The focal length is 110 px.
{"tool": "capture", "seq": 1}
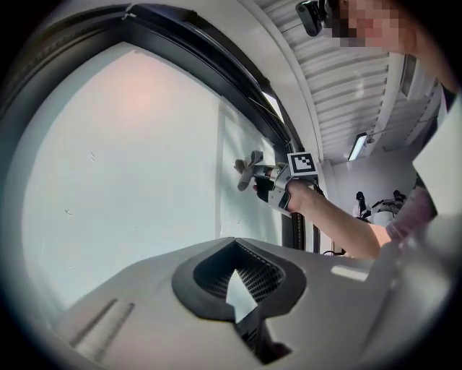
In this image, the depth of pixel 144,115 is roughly 147 mm.
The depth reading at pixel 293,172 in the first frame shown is 220 mm.
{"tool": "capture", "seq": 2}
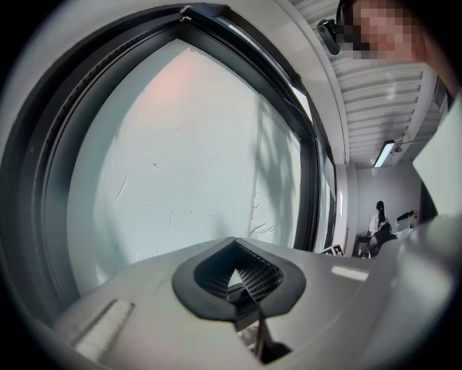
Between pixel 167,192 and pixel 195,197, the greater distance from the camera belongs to pixel 195,197.
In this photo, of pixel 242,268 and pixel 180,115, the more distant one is pixel 180,115.
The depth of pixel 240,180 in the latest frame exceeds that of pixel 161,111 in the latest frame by 116 mm.
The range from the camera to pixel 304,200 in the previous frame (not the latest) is 211 mm.
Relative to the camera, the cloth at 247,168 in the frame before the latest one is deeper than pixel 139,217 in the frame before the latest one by 165 mm.
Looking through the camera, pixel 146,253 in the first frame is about 119 mm away.
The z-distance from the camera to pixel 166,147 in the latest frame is 180 mm.
